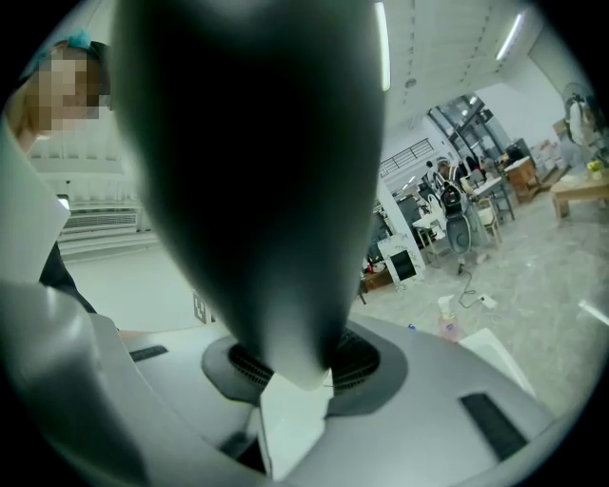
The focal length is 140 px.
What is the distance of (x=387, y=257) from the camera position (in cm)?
195.1

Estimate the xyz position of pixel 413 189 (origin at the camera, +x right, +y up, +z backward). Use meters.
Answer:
(6.289, 3.026, -7.041)

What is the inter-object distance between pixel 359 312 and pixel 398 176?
7.87 meters

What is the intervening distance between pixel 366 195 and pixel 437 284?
2311 mm

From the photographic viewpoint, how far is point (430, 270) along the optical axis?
1.88m

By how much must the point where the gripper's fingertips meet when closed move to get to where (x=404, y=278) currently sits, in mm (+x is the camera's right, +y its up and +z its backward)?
(1470, -498, -1752)

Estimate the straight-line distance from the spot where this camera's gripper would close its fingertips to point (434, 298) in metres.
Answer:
2.04

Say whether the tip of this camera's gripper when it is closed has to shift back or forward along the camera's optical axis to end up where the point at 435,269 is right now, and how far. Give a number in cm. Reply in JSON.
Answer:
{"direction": "forward", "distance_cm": 171.1}

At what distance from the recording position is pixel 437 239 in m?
2.29

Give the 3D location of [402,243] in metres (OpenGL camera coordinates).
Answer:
(1.388, -0.040, -1.840)

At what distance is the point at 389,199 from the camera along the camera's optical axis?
221.3cm

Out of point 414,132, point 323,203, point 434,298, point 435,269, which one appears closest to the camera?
point 323,203

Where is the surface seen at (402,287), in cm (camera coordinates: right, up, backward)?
(144.2, -70.2, -188.0)

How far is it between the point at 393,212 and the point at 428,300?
1.47 metres

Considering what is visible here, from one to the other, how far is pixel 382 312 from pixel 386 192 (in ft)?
6.28

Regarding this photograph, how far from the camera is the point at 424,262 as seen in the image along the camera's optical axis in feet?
7.19

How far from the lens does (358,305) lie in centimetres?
222.5

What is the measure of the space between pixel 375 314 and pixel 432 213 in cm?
182.7

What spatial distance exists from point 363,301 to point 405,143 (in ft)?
27.21

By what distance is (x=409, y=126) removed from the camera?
5365 millimetres

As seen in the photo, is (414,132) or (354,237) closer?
(354,237)

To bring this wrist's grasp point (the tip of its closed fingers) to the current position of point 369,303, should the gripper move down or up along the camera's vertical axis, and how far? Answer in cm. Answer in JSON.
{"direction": "down", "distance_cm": 94.7}

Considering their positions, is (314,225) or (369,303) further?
(369,303)

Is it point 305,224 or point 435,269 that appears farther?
point 435,269

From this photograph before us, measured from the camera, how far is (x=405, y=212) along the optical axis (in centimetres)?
231.6

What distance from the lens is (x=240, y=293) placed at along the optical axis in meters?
0.05

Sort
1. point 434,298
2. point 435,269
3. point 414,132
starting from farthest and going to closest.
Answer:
point 414,132, point 435,269, point 434,298
